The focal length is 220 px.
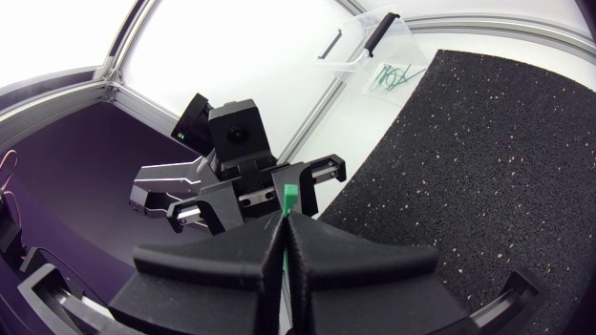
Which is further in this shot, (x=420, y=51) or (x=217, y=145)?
(x=420, y=51)

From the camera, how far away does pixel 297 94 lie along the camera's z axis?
75.2 cm

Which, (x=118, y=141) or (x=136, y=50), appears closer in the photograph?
(x=136, y=50)

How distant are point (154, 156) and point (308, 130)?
3.723 ft

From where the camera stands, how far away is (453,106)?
31.4 cm

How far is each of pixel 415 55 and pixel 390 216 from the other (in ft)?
1.228

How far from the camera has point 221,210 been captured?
0.141 metres

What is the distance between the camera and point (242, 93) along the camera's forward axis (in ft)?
2.314

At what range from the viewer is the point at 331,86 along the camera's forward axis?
741 millimetres

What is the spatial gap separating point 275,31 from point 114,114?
123.2 centimetres

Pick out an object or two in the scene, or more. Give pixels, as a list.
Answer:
- transparent bin [374, 53]

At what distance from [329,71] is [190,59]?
1.647ft

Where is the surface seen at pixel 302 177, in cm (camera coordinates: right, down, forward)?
(0.3, 0.7, 16.6)

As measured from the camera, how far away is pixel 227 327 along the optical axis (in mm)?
31

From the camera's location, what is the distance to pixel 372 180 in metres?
0.423

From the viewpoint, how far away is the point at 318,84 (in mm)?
753

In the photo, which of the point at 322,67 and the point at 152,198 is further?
the point at 322,67

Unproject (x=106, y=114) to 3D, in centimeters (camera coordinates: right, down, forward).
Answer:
(-128.5, -34.3, 100.2)
